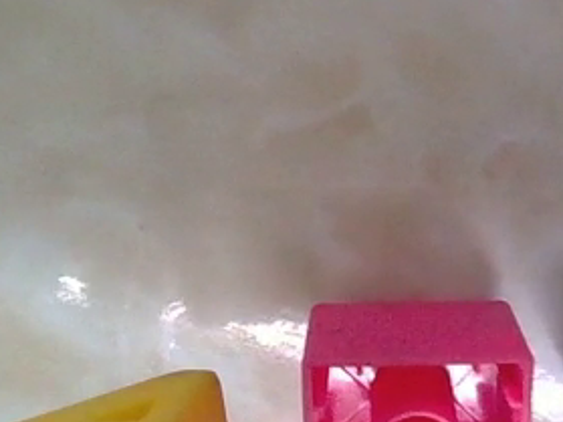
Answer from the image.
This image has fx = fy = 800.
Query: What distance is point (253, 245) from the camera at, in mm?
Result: 131 mm
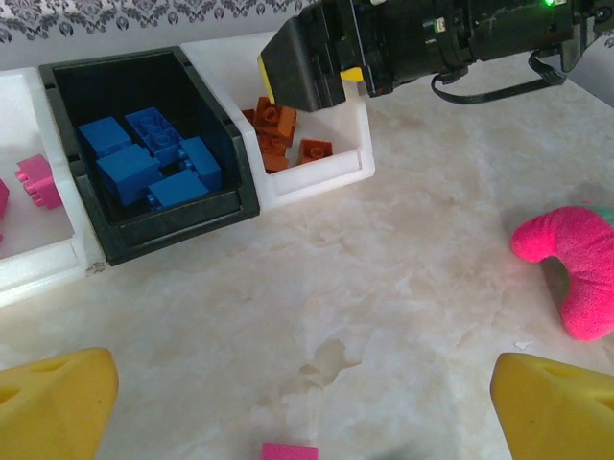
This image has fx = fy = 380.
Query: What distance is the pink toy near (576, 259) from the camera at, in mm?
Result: 299 mm
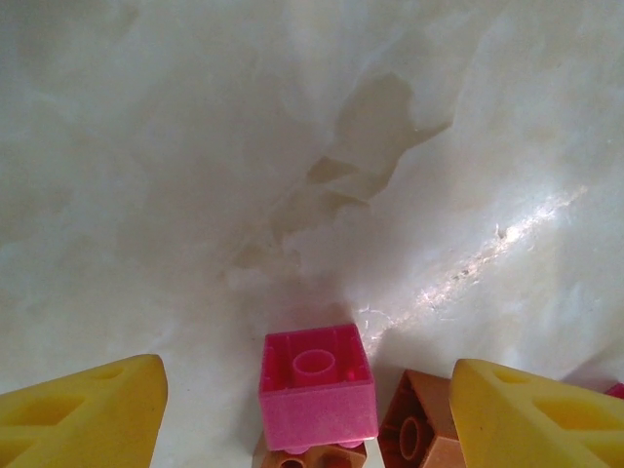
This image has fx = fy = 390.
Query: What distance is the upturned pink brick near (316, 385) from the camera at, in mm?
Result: 103 mm
